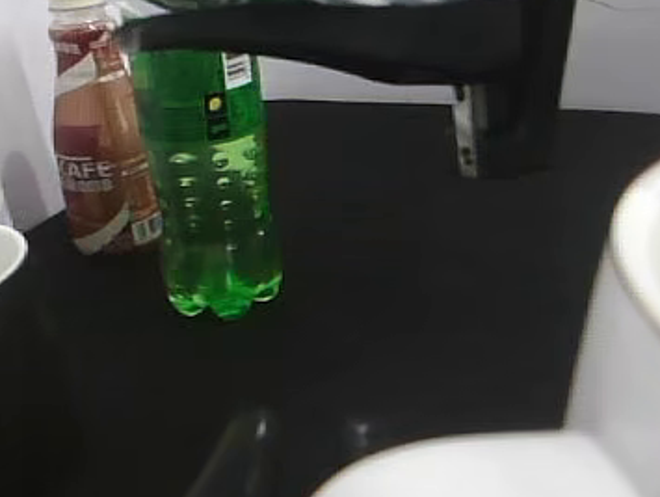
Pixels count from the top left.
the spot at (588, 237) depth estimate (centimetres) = 45.6
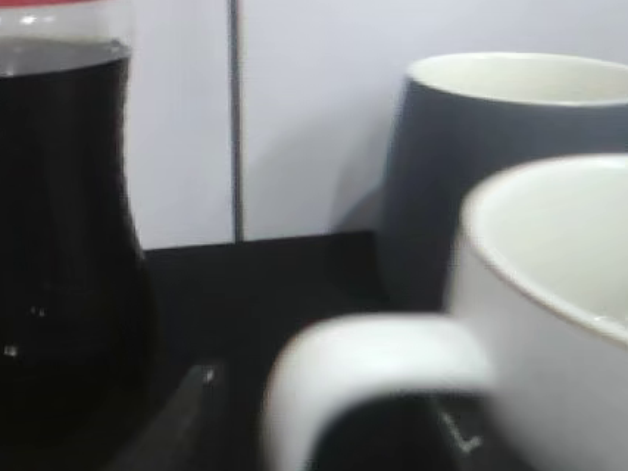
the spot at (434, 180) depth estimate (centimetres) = 20.5
